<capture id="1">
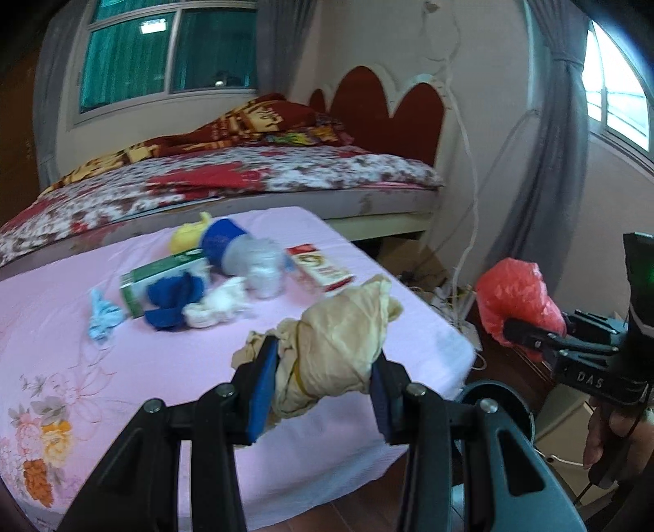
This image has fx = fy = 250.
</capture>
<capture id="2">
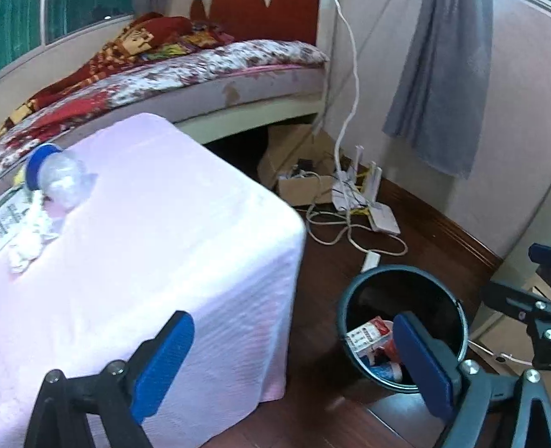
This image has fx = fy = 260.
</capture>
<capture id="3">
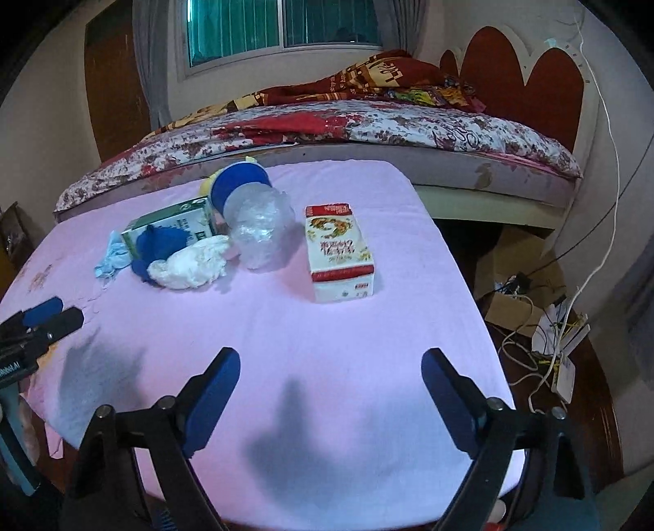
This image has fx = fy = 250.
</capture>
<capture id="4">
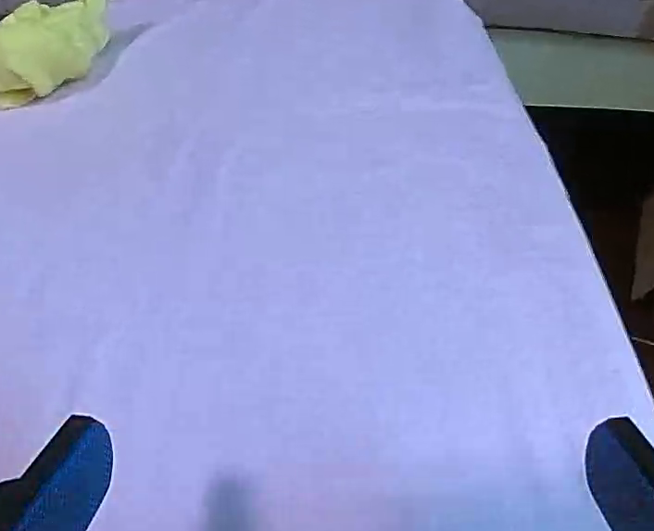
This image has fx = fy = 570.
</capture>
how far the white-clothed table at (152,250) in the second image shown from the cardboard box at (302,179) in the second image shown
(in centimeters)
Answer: 72.4 centimetres
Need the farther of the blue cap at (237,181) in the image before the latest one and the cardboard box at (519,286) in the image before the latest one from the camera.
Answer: the cardboard box
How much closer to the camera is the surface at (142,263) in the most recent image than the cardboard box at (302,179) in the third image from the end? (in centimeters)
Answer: 65.6 centimetres
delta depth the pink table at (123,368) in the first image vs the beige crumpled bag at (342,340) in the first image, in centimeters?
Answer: 10.1 centimetres
